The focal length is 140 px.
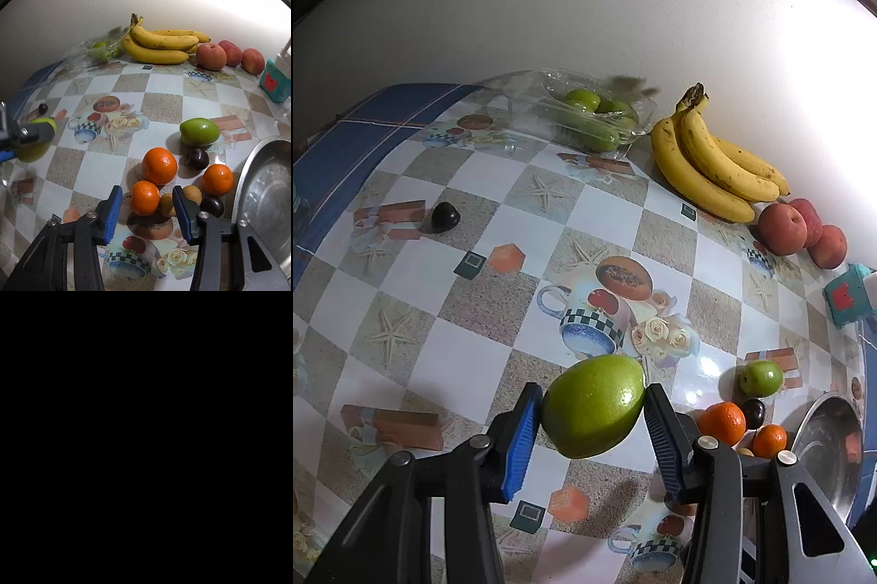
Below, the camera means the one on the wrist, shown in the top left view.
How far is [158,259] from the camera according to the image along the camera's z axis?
115mm

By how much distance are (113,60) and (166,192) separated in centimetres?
35.5

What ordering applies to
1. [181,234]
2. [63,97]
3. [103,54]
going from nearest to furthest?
1. [181,234]
2. [63,97]
3. [103,54]

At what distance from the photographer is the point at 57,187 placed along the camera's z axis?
16.9 cm

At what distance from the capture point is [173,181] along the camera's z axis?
0.160 metres

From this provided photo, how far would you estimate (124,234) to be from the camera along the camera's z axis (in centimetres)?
13.3

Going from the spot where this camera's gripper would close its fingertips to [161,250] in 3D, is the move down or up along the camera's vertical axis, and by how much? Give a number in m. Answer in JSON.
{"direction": "down", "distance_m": 0.074}

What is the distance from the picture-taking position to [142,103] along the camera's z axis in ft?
0.730

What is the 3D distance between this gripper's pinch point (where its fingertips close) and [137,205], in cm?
1.7

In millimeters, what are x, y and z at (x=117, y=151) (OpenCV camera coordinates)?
(-38, 8, 187)

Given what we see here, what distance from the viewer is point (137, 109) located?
0.218 m

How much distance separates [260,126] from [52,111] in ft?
1.384

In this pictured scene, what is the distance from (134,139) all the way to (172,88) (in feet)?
0.399

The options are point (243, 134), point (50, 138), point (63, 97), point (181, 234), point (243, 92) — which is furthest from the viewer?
point (63, 97)

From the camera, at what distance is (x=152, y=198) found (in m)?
0.123

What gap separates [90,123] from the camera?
8.52 inches

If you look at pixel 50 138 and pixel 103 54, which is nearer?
pixel 50 138

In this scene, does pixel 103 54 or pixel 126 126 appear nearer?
pixel 126 126

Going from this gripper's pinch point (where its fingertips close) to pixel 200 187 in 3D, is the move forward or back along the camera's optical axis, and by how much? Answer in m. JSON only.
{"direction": "forward", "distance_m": 0.024}

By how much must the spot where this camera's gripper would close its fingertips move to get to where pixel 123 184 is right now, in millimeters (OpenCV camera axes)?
(-29, 4, 37)

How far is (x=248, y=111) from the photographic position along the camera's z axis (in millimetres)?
194

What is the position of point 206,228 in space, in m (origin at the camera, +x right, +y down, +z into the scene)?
(0.033, 0.043, 0.058)

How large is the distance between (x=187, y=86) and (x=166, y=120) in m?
0.093

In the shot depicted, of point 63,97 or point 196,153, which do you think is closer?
point 196,153

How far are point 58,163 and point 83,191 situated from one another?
70 mm

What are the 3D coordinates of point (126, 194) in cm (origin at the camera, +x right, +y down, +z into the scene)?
(-2.3, 5.9, 15.7)
